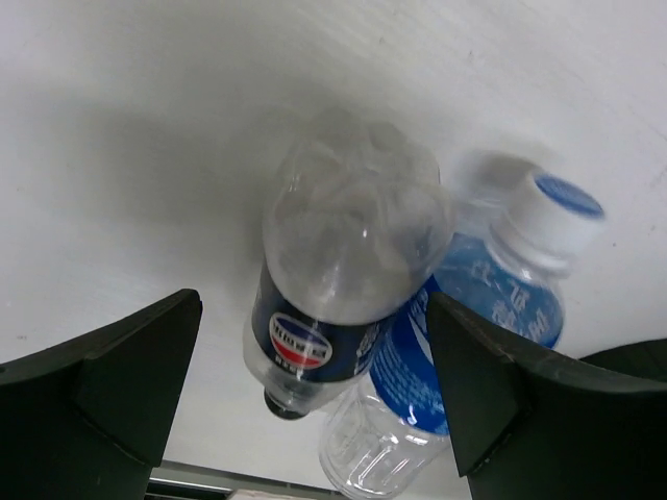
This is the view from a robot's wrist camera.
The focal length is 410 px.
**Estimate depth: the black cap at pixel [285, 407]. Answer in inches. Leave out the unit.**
7.5

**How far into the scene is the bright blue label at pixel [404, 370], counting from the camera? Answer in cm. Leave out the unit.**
16.8

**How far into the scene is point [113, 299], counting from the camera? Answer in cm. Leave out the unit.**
21.0

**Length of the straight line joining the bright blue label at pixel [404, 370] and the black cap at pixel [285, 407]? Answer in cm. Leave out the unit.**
6.1

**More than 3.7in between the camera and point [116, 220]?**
yep

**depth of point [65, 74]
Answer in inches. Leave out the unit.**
5.3

